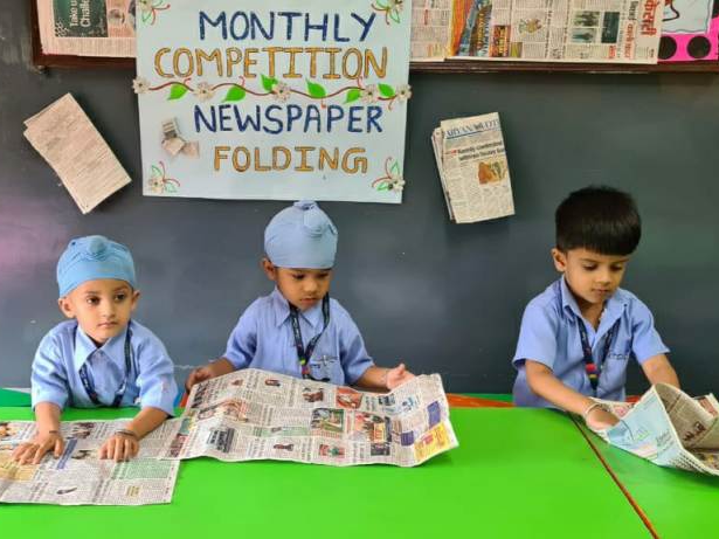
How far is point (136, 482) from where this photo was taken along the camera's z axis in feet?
3.77

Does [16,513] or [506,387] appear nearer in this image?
[16,513]

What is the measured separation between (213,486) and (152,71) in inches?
63.9

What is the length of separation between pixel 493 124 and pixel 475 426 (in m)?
1.27

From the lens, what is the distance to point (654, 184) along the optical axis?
2409 mm

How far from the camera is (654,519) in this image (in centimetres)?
110

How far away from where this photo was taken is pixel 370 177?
239 centimetres

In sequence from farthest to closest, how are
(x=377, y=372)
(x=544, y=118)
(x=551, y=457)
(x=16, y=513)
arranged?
(x=544, y=118) → (x=377, y=372) → (x=551, y=457) → (x=16, y=513)

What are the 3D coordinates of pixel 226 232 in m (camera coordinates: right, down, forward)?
(-0.49, -0.14, 2.47)

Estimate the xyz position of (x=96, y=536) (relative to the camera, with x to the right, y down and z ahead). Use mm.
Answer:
(-393, 398, 1003)

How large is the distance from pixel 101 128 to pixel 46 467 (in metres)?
1.51

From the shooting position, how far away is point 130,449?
1.23 m

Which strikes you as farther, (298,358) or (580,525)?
(298,358)

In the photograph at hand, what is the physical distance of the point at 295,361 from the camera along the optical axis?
1.88 metres

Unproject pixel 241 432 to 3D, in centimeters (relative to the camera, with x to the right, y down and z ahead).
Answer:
(-23, 32, 132)

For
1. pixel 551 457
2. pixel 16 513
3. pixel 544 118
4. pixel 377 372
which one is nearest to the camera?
pixel 16 513

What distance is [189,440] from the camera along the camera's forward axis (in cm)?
130

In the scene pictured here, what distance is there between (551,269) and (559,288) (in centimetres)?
71

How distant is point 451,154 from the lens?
7.74 feet

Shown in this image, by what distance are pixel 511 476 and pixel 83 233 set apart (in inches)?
73.0

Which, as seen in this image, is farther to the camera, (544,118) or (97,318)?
(544,118)

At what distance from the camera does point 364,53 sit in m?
2.28

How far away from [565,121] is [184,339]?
5.29 ft
